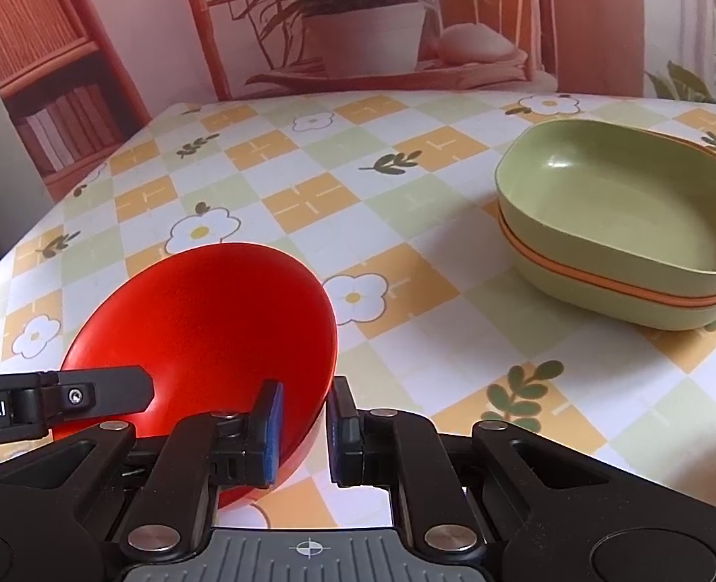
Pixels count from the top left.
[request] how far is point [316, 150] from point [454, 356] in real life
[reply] approx 0.243 meters
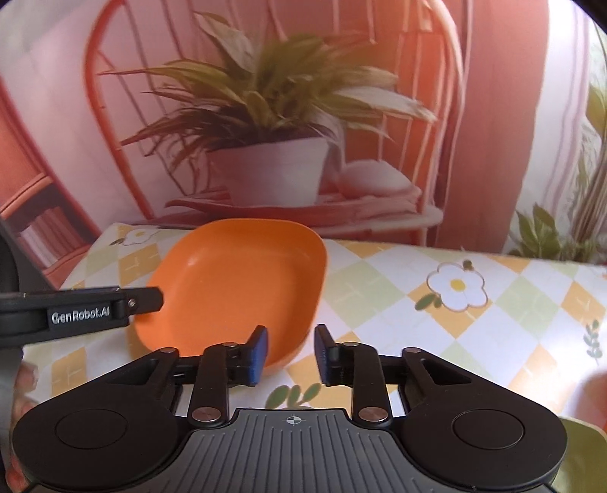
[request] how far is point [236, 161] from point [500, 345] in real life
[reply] approx 0.330 meters
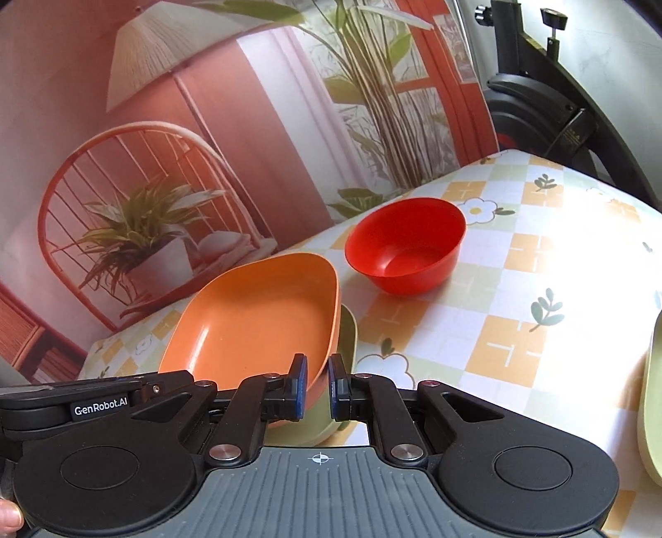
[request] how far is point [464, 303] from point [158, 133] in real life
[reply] approx 0.485 meters
